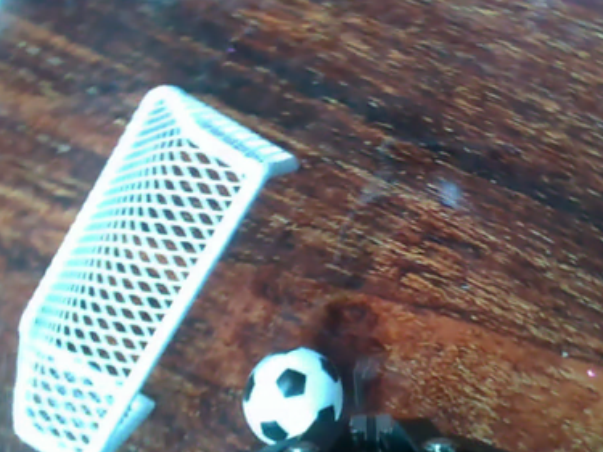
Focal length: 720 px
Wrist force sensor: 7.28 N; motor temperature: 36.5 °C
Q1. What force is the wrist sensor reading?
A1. 7.28 N

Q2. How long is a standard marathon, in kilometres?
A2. About 42.2 kilometres

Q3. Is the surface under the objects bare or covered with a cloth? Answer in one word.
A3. Bare

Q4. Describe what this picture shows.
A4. A small white toy goal with a lattice net and a black and white ball rest on a dark brown wood-grained surface.

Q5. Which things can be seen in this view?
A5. A white toy goal, a toy soccer ball, a wood-grained surface and part of something dark at the bottom edge.

Q6. Give me the range from the camera to point (42, 343).
A6. About 24.7 cm

